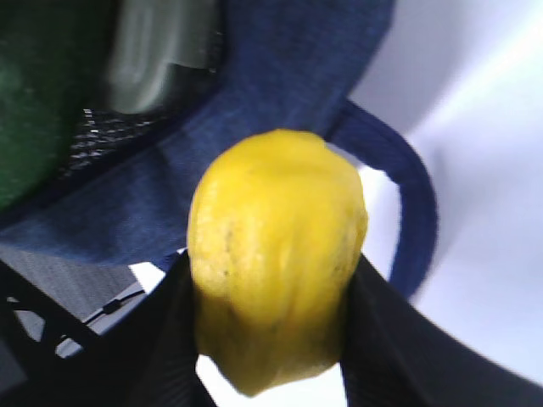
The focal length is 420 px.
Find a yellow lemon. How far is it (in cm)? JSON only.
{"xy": [276, 254], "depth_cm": 9.3}
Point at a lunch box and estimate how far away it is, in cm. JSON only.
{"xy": [153, 51], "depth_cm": 15.2}
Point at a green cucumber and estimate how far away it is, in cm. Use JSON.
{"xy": [30, 110], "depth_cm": 13.5}
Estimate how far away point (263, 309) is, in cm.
9.5
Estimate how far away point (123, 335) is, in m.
0.077
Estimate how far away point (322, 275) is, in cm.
9.8
